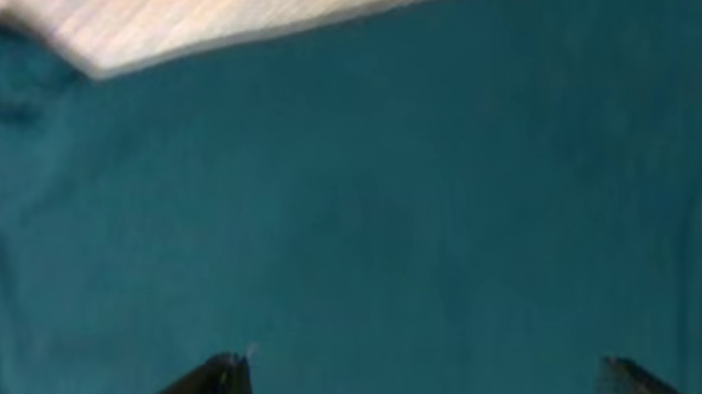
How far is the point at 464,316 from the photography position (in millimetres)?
300

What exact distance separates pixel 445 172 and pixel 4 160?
1.225ft

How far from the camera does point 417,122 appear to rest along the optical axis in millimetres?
297

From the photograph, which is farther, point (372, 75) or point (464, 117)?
point (372, 75)

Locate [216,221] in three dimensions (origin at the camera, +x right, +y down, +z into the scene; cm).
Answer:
(-8.5, 1.5, 37.9)

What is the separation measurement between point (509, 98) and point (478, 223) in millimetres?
66

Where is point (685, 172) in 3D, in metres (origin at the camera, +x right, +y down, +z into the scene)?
(0.150, -0.011, 0.235)

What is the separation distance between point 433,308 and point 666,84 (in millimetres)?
164

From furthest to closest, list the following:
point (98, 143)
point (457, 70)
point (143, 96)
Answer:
point (98, 143) → point (143, 96) → point (457, 70)

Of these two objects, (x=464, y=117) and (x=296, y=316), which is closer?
(x=464, y=117)

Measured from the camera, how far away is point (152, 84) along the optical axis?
15.30 inches

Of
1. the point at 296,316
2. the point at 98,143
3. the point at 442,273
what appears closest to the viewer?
the point at 442,273

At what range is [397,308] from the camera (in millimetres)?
321

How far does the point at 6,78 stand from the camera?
46.3 cm

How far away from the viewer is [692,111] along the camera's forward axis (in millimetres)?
229

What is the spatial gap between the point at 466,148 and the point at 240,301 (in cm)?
18.4

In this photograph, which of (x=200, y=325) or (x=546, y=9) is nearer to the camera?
(x=546, y=9)

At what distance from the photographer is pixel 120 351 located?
0.446m

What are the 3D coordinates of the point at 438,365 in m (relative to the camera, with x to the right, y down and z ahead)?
(0.050, 0.093, 0.313)

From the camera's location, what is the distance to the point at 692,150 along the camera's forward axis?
0.760 feet

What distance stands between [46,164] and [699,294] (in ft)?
1.472

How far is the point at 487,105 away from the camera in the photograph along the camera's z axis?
276 millimetres

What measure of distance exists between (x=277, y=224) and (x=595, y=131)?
0.194 metres
